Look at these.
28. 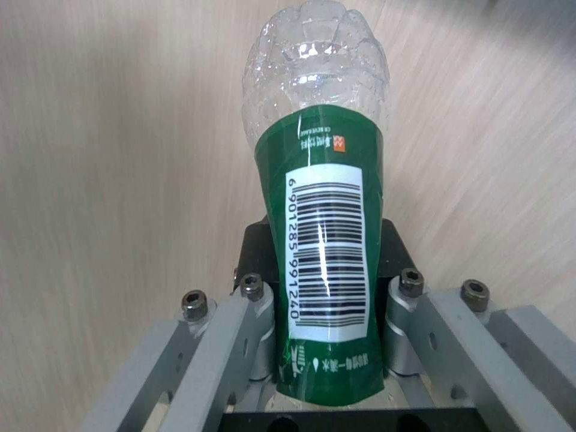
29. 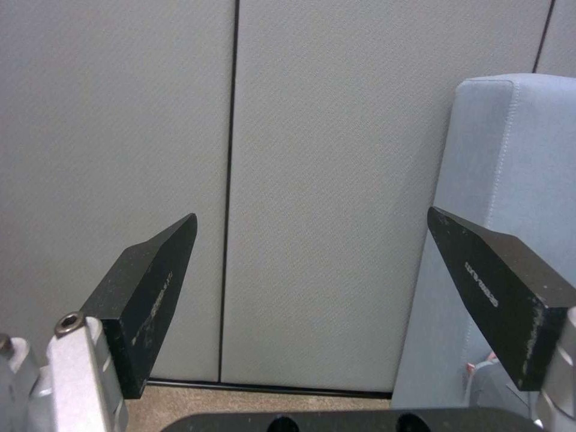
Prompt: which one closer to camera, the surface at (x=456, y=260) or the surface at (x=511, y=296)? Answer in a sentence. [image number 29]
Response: The surface at (x=511, y=296) is closest.

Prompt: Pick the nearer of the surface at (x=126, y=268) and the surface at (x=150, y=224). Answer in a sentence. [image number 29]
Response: The surface at (x=126, y=268) is the nearer one.

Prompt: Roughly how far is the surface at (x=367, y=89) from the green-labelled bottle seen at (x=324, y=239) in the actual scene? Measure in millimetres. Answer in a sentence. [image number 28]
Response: They're about 47 mm apart.

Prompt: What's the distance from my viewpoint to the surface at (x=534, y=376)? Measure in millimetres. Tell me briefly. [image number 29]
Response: Approximately 79 mm.

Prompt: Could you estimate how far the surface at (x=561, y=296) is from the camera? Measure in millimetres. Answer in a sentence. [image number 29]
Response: It's roughly 75 mm from the lens.

